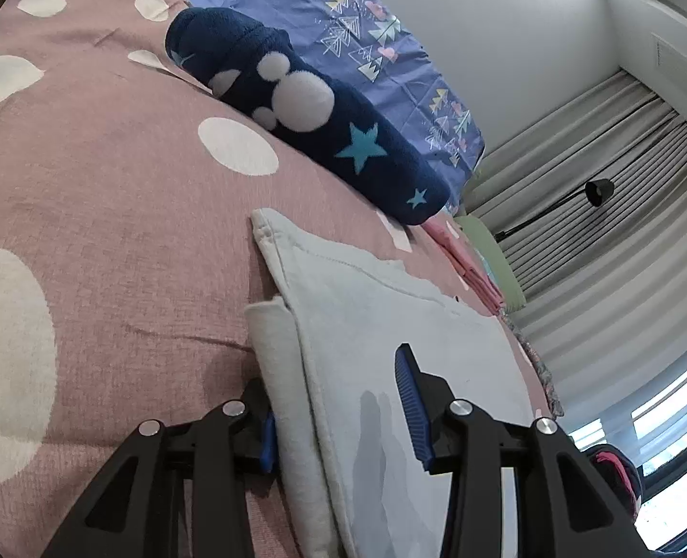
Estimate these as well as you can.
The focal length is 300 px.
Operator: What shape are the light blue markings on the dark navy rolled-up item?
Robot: Stars
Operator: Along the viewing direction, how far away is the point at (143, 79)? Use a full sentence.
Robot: The camera's distance to the point at (143, 79) comes out to 14.4 centimeters.
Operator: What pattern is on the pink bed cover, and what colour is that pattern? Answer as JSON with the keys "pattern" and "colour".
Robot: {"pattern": "polka dots", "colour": "white"}
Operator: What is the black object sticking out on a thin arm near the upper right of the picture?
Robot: A lamp
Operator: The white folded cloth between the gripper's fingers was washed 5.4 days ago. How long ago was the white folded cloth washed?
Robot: 5.4 days ago
